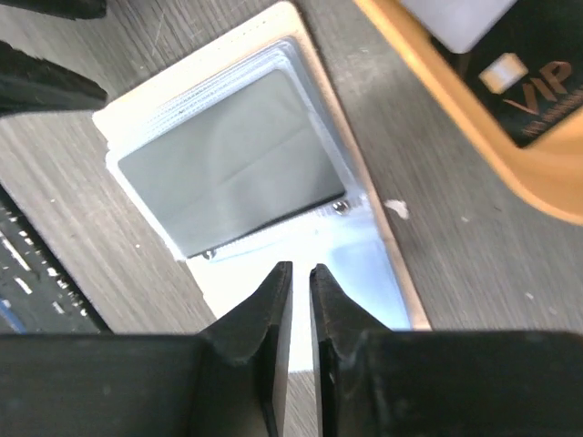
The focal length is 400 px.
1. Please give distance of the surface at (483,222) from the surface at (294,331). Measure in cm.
10.6 cm.
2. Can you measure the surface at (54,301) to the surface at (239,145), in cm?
17.9 cm.
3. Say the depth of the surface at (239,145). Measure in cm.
15.4 cm.
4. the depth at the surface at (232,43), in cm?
15.4 cm.
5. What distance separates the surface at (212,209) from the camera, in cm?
16.9 cm.
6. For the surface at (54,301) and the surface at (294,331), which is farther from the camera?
The surface at (54,301).
